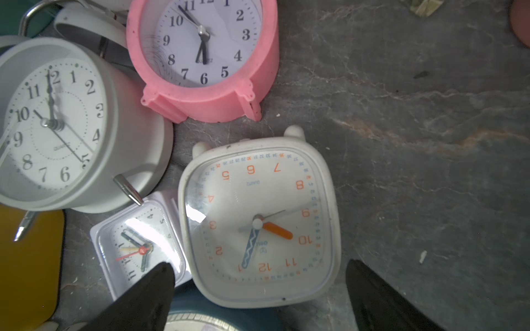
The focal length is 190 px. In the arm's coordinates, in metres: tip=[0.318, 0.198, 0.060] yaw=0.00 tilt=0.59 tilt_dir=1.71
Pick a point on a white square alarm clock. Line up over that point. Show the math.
White square alarm clock: at (257, 221)
Where the gripper would land: (263, 257)
Error right in the image ~ -0.003 m
Error up in the image ~ 0.021 m
Image right, in the arm's axes = (cos(yaw), sin(yaw)) = (cos(0.00), sin(0.00)) = (1.000, 0.000)
Image up, in the arm's axes = (-sin(yaw), cos(yaw)) = (0.000, 1.000)
Move = error right * image right + error up * image up = -0.003 * (1.000, 0.000) + 0.021 * (0.000, 1.000) = (-0.003, 0.021) m
New position = tip + move = (0.318, 0.198) + (-0.003, 0.021) = (0.315, 0.219) m
Distance to move = sqrt((-0.003)**2 + 0.021**2) = 0.021 m
Lined up before moving (within 0.02 m)? 0.021 >= 0.02, so no
